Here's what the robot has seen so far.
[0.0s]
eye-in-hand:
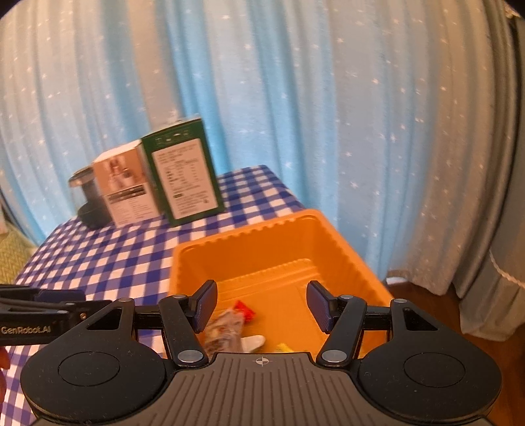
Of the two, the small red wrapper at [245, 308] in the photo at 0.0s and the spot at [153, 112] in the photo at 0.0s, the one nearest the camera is the small red wrapper at [245, 308] in the photo at 0.0s.
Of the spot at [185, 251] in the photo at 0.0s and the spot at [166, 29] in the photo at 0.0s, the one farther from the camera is the spot at [166, 29] in the photo at 0.0s.
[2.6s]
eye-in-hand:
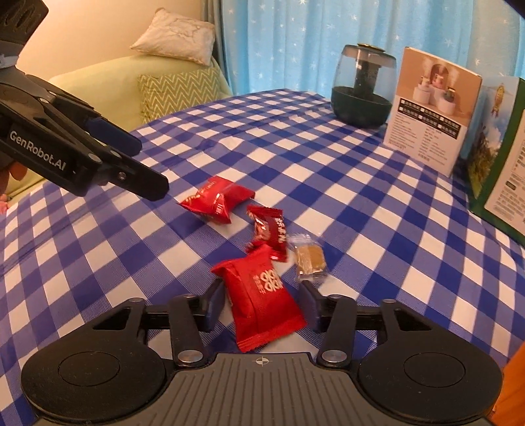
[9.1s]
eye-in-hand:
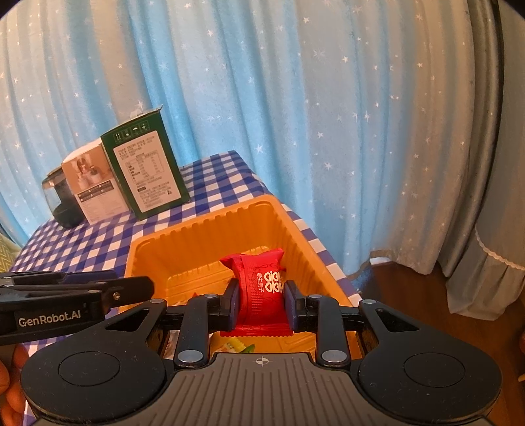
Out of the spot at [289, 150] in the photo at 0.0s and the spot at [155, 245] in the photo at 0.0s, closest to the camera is the spot at [155, 245] in the photo at 0.0s.
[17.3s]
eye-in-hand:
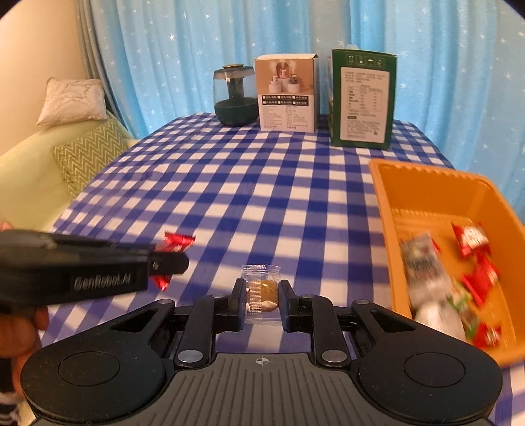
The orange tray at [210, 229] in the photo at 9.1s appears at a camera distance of 32.6 centimeters.
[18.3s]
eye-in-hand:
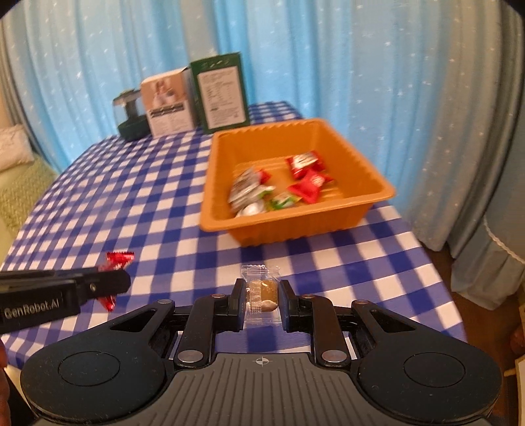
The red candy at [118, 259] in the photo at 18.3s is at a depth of 17.6 centimeters.
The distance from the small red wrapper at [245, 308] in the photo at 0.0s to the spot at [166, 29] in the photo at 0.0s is 75.6 centimeters.
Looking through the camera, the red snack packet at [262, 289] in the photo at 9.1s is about 13.1 centimeters away.
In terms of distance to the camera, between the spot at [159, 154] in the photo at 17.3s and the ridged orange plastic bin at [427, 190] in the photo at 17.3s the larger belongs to the spot at [159, 154] in the photo at 17.3s.
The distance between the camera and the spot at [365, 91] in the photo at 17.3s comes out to 37.4 centimeters.
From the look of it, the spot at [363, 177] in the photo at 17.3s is 36.8 centimeters from the camera.
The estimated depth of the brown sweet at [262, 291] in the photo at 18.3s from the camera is 12.9 centimeters.
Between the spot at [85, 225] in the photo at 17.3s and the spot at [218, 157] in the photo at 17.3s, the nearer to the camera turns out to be the spot at [85, 225] in the photo at 17.3s.
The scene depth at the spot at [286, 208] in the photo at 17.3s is 33.1 centimeters.
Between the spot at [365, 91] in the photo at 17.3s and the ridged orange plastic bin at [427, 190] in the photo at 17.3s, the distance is 22.2 centimeters.
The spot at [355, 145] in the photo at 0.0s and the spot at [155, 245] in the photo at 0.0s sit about 63.8 centimeters from each other.
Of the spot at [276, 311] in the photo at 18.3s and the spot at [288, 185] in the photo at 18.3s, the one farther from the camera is the spot at [288, 185] in the photo at 18.3s.
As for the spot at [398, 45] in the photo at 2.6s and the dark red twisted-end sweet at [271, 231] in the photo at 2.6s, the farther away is the spot at [398, 45] in the photo at 2.6s.
